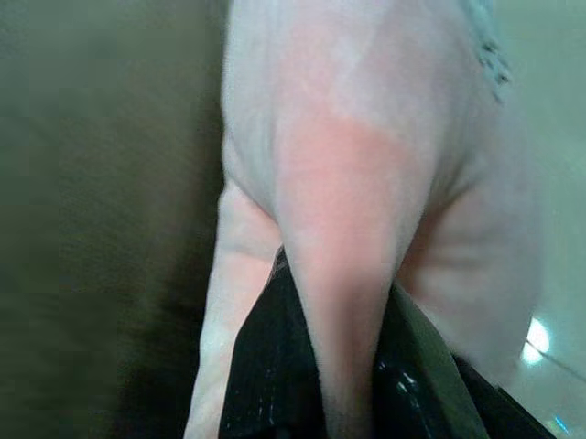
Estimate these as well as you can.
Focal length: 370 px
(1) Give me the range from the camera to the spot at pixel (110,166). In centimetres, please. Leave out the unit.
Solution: 16.7
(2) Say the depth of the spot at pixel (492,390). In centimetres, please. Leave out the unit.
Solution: 6.4
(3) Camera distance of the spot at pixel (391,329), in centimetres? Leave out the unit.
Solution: 5.9
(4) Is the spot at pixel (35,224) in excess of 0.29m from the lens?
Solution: No.
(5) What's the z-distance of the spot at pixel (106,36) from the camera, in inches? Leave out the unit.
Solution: 7.5
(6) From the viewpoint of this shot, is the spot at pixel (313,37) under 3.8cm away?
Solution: No.
